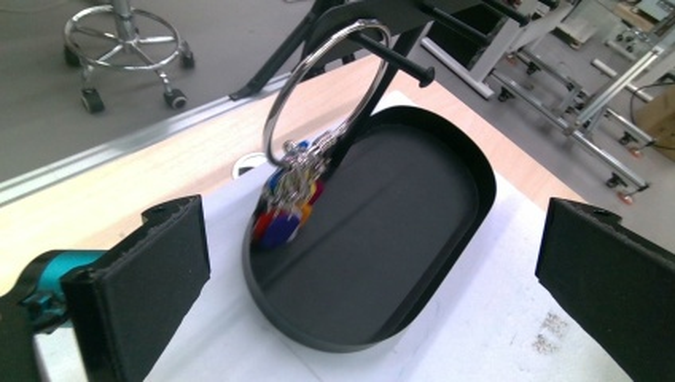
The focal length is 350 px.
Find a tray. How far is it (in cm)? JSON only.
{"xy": [470, 171], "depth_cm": 40.1}
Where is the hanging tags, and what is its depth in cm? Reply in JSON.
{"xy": [288, 207], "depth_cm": 22.3}
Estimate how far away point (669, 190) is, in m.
1.90
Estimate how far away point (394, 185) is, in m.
0.35
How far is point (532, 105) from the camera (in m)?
1.82
